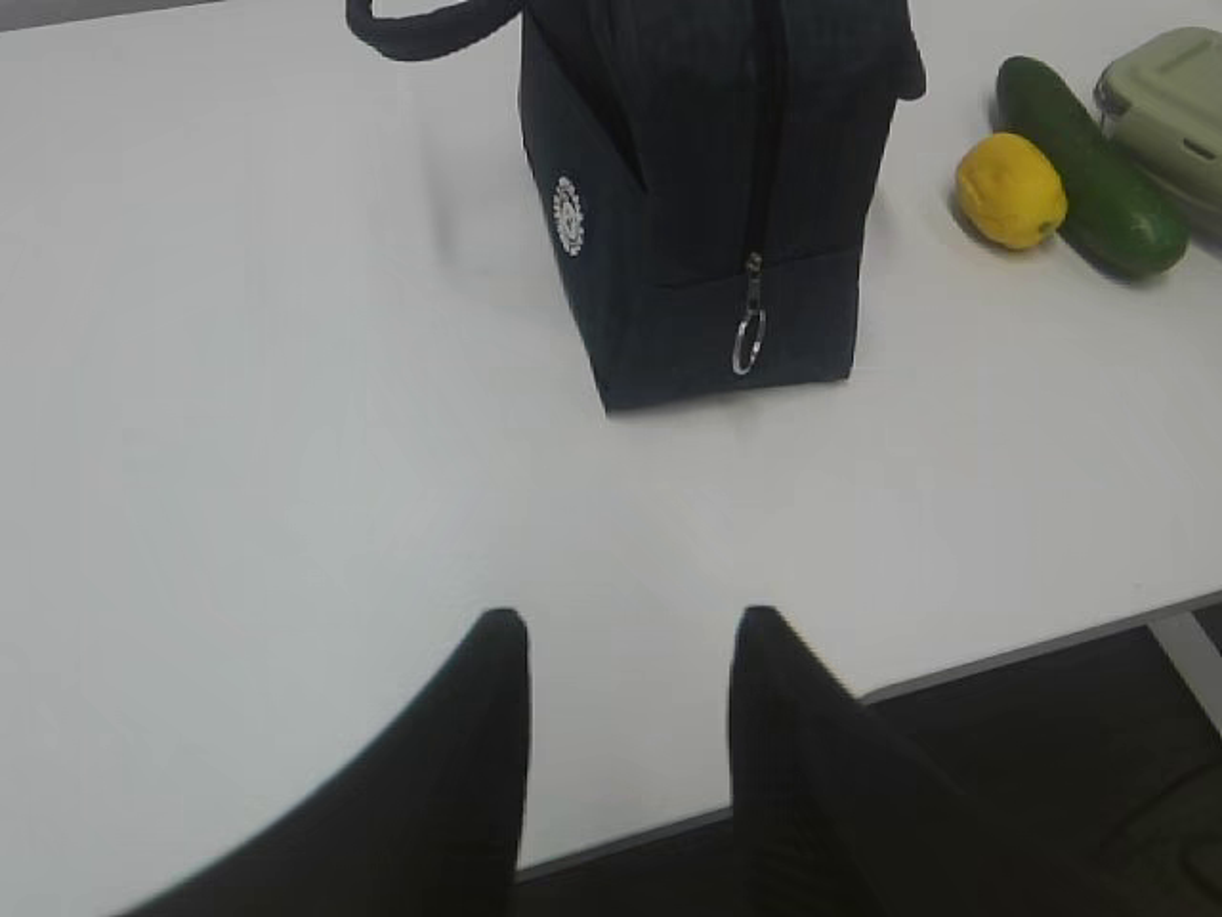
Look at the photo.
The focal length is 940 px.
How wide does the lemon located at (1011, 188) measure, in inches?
About 2.4 in across.
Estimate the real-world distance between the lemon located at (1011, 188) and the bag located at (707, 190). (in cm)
Looks like 22.3 cm.
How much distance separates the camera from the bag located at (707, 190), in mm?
I'd estimate 327 mm.
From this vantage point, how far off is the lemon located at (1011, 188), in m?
0.472 m from the camera.
